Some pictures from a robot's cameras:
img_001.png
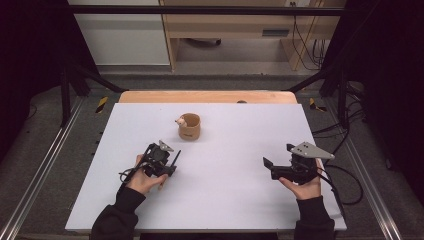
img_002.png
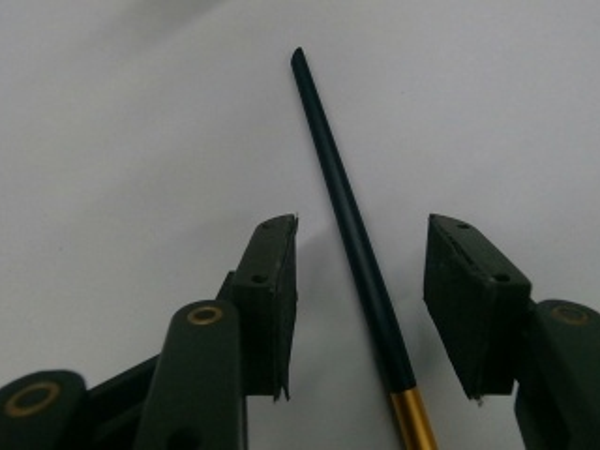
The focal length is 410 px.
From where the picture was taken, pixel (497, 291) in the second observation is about 6.6 cm away.
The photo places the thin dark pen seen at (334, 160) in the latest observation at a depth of 12.5 cm.
